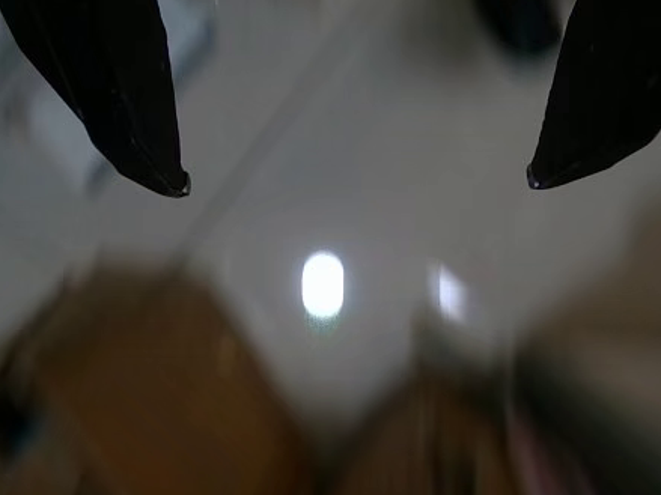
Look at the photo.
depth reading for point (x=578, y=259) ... 86.4 cm.
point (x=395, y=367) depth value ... 85.9 cm.
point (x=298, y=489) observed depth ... 80.9 cm.
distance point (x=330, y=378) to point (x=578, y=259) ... 39.4 cm.
